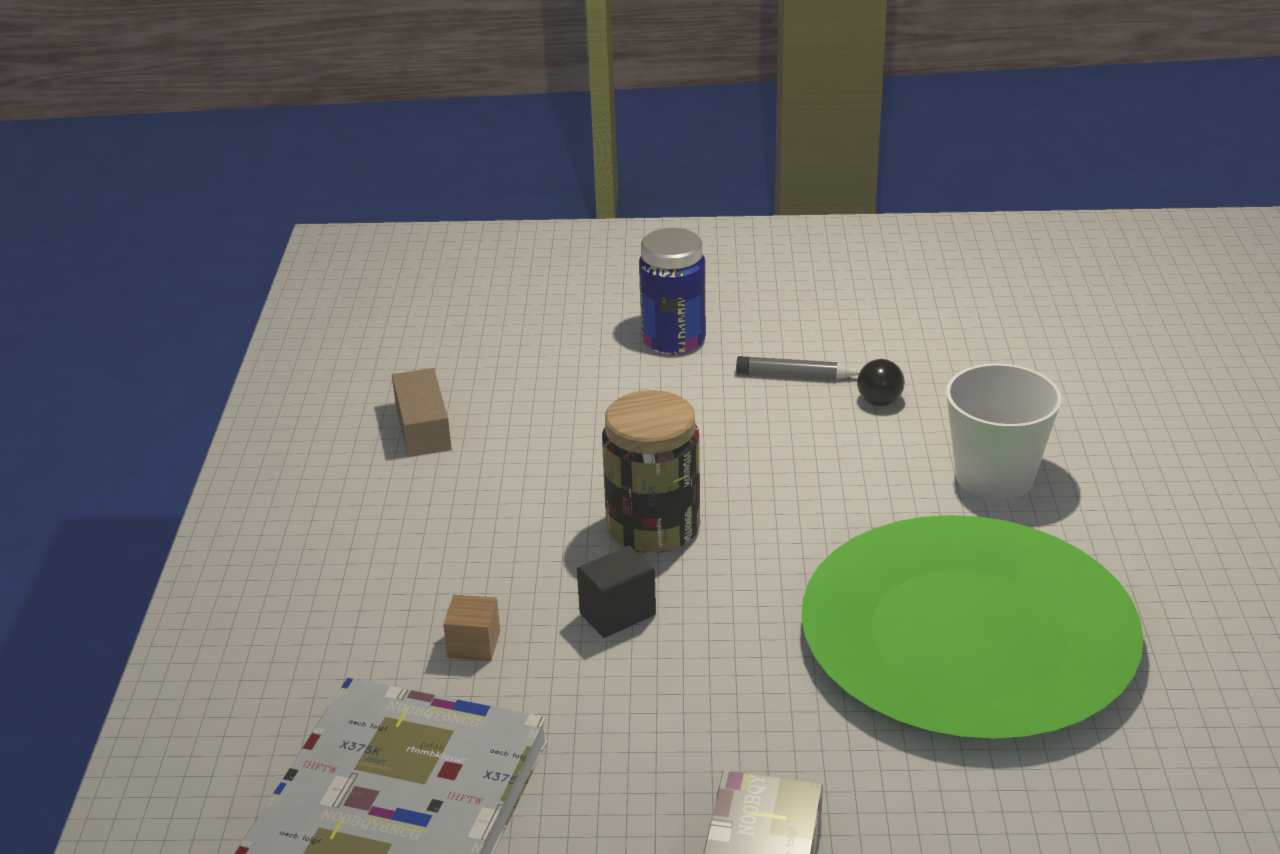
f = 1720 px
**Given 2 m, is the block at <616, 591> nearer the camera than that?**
yep

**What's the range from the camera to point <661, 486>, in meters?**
approximately 1.32 m

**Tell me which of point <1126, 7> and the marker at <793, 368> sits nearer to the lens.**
the marker at <793, 368>

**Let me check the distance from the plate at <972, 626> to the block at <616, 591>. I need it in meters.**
approximately 0.27 m

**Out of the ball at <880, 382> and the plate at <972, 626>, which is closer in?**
the plate

